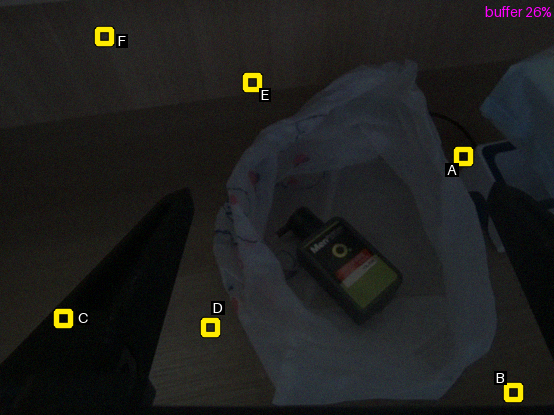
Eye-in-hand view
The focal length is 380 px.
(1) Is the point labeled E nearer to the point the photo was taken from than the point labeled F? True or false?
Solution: false
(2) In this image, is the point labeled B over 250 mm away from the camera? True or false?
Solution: true
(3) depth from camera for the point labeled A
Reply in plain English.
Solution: The camera depth at the point labeled A is 478 mm.
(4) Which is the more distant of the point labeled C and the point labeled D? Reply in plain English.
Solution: Of the point labeled C and the point labeled D, the more remote from the camera is the point labeled D.
